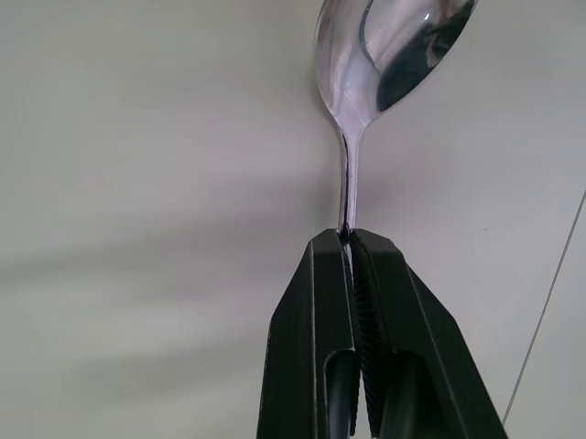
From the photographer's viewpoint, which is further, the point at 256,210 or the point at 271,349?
the point at 256,210

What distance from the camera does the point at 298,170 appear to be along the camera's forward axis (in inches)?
4.05

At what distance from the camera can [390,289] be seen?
68 mm

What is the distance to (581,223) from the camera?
168 millimetres

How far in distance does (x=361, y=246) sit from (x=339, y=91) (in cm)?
3.9

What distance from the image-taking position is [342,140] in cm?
10.5

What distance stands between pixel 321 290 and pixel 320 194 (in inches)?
1.70

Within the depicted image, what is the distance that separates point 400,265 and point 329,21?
0.207 feet

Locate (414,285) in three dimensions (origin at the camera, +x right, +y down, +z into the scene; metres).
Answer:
(0.024, 0.013, 0.069)

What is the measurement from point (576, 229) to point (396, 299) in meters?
0.153

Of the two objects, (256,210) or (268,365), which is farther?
(256,210)

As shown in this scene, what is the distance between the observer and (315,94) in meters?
0.101

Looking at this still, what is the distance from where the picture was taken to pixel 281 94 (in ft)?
0.320

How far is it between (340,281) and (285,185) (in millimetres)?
40

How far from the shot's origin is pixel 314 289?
0.223 feet

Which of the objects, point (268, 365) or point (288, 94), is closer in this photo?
point (268, 365)

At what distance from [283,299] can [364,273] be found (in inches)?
0.70

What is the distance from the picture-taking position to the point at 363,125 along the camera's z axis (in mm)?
95

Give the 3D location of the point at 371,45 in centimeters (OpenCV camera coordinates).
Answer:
(2.1, -4.3, 9.0)

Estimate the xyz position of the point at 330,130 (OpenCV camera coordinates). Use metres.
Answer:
(0.012, -0.025, 0.104)

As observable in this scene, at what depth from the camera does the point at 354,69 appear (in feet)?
0.295
